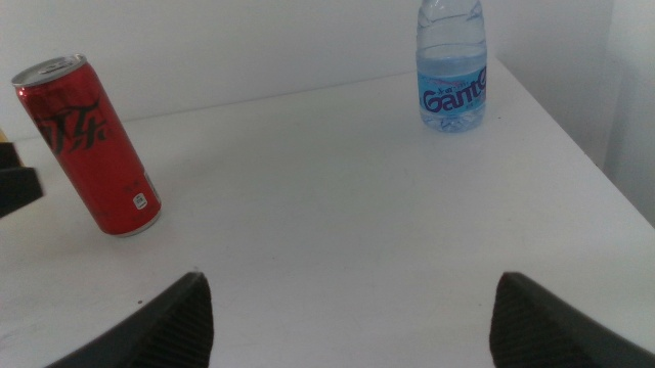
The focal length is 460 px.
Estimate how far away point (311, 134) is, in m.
0.514
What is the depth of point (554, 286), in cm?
28.6
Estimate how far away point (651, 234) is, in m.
0.307
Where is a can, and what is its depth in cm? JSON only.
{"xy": [91, 148], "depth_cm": 36.6}
